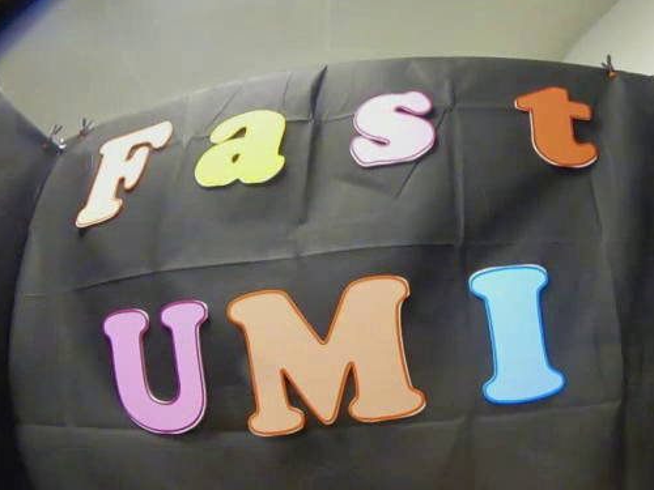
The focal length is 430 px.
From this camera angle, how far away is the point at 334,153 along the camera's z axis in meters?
1.039

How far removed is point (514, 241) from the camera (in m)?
0.884

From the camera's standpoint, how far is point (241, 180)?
1.029 m

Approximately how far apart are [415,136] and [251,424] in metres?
0.813

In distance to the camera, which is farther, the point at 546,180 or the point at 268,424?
the point at 546,180

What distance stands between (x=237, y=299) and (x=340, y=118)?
21.74 inches

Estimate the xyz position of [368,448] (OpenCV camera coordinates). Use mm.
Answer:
(60, 434, 742)

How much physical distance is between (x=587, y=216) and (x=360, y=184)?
53.8 cm

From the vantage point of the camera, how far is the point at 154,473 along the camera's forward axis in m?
0.789

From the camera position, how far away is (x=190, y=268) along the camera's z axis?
94.5 cm

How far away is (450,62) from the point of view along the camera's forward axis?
1.145 m

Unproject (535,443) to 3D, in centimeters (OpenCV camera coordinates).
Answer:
(39.2, 43.1, 67.6)

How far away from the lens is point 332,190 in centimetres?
100.2

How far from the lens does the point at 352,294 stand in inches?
34.18

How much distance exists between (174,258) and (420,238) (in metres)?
0.554

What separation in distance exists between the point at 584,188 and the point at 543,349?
0.485 metres

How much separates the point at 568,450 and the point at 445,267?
0.503 meters

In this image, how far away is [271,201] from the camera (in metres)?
1.001

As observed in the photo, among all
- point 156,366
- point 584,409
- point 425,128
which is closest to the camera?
point 584,409

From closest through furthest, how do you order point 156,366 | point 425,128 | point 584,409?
point 584,409 < point 156,366 < point 425,128

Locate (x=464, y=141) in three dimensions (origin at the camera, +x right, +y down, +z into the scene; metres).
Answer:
(0.305, -0.296, 1.000)

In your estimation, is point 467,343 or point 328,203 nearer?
point 467,343

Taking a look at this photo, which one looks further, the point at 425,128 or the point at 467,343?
the point at 425,128
